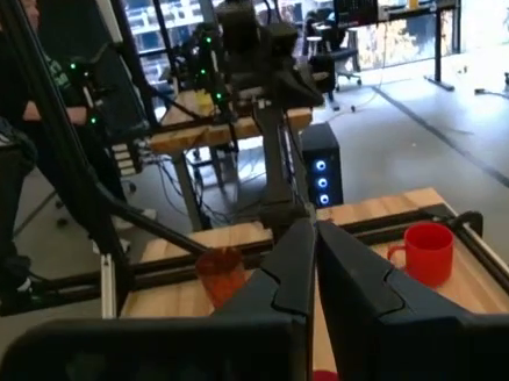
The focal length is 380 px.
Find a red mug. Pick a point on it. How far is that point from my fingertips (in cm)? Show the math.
Where the fingertips would meet: pixel (322, 235), depth ≈ 10.9 cm
Red mug: pixel (429, 236), depth ≈ 72.3 cm
Ahead = object depth - fingertip depth = 72.3 - 10.9 = 61.4 cm
Right of the fingertips ≈ 26.3 cm
Down from the fingertips ≈ 10.7 cm
Total distance = sqrt(ahead^2 + right^2 + down^2) = sqrt(61.4^2 + 26.3^2 + 10.7^2) = 67.6 cm
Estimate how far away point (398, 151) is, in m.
3.310
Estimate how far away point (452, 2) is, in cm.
445.1
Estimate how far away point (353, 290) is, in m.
0.072
